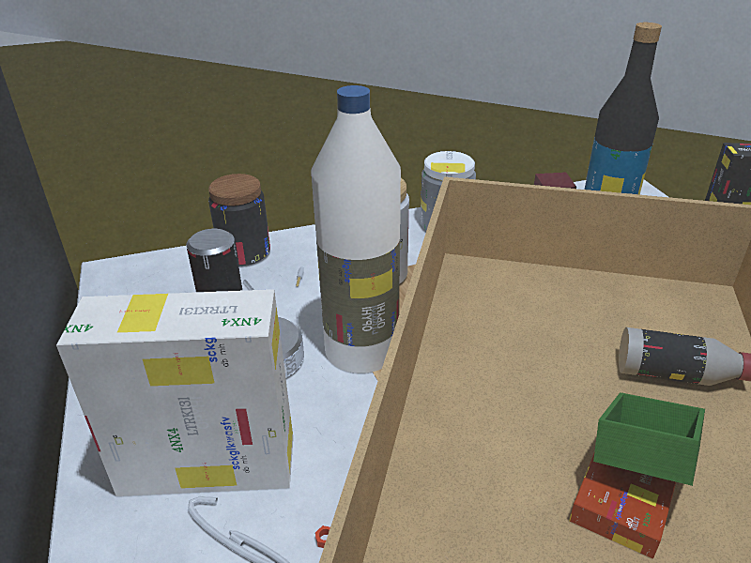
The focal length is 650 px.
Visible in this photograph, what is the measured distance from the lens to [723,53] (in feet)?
9.33

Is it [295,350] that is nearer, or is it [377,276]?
[377,276]

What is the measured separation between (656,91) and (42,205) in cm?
291.3

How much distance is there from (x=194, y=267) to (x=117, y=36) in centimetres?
415.0

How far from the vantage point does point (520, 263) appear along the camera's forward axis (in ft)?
2.99

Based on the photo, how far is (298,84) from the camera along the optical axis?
3683 millimetres

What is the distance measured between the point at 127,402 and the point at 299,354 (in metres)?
0.23

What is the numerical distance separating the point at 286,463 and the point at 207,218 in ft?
6.56

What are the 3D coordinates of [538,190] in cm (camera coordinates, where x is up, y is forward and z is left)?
(11.8, 84.6, -21.2)

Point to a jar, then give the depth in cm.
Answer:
(241,215), 86.9 cm

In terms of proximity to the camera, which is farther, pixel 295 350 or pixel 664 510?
pixel 295 350

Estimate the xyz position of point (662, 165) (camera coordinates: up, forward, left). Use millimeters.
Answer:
(497, 2789, -1230)

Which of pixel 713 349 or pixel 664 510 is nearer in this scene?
pixel 664 510

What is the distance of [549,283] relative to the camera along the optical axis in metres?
0.87

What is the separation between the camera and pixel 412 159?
2865mm

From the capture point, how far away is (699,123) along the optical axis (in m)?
3.04

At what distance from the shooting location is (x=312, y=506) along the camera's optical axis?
1.965 feet

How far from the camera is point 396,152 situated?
9.617ft
